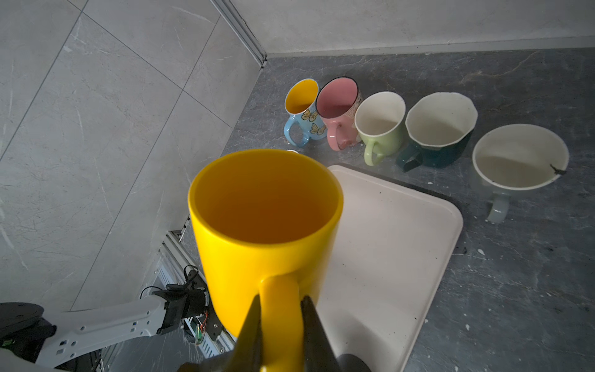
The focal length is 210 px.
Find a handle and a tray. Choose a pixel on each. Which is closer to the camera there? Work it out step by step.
Handle: at (500, 203), depth: about 26.2 cm
Tray: at (399, 226), depth: about 38.8 cm
Comparison: 26.2 < 38.8
Answer: handle
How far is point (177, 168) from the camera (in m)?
0.726
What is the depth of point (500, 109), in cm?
36.4
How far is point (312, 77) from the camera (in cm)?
62.2
